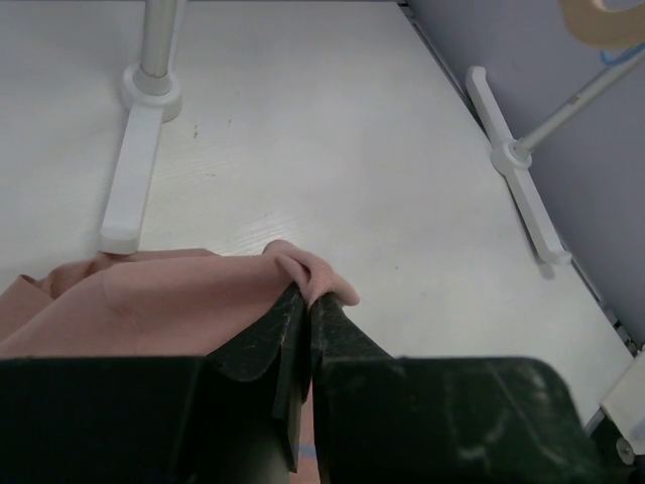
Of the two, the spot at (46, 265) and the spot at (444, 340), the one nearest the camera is the spot at (46, 265).
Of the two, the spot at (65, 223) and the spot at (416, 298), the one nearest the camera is the spot at (65, 223).
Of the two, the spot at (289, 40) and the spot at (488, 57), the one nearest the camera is the spot at (289, 40).
